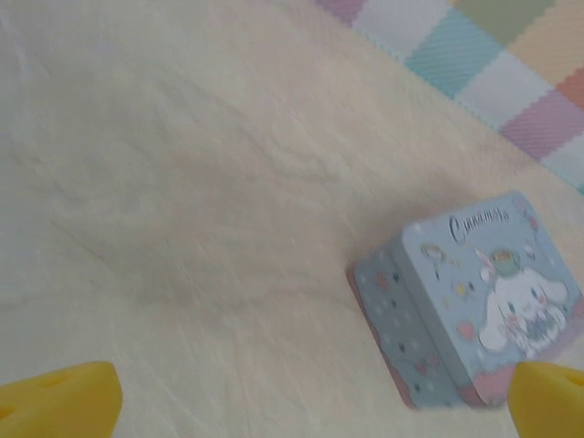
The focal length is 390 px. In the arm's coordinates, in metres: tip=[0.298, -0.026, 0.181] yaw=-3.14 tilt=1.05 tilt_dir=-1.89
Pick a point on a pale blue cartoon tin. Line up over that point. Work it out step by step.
Pale blue cartoon tin: at (469, 294)
Going straight down, the gripper lands at: (172, 423)
Gap right in the image ≈ 0.170 m
Gap up in the image ≈ 0.081 m
Image right, in the arm's axes = (cos(yaw), sin(yaw)) = (cos(-3.14), sin(-3.14)) = (-1.000, -0.002)
Image up, in the arm's axes = (-sin(yaw), cos(yaw)) = (0.002, -1.000)
Move = gap right × image right + gap up × image up = 0.170 × (-1.000, -0.002) + 0.081 × (0.002, -1.000) = (-0.170, -0.081) m
Target = tip + move = (0.298, -0.026) + (-0.170, -0.081) = (0.128, -0.107) m
Length of the move = √((-0.170)² + (-0.081)²) = 0.188 m
Lined up before the move (within 0.02 m)? 0.188 ≥ 0.02, so no
